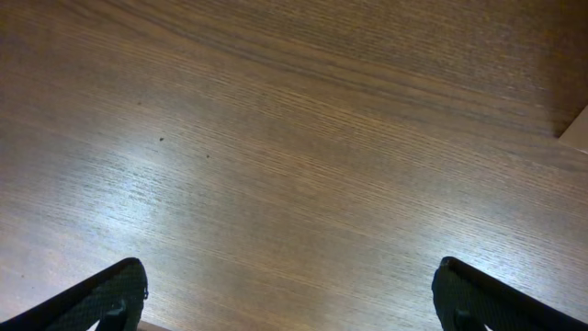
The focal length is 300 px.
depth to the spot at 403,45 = 19.8 cm.
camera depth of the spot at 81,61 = 23.4 cm.
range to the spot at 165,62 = 22.5 cm.
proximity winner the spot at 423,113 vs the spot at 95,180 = The spot at 423,113.
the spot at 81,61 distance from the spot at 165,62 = 7.2 cm.
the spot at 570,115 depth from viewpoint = 19.9 cm.
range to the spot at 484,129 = 20.9 cm.
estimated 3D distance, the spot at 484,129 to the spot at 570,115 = 5.3 cm.
